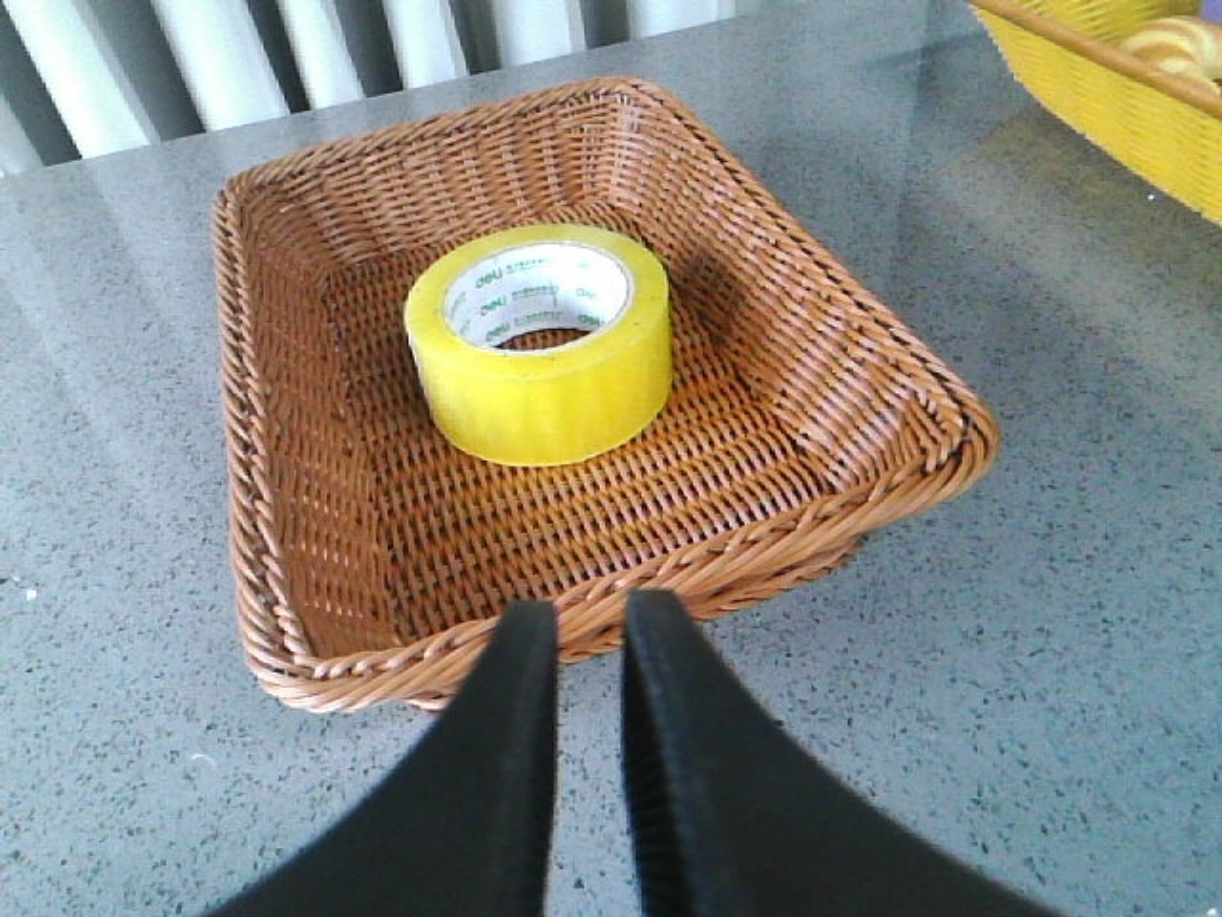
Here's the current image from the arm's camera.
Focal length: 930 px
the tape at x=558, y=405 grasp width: 4.1 inches
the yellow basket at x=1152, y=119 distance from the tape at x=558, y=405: 13.2 inches
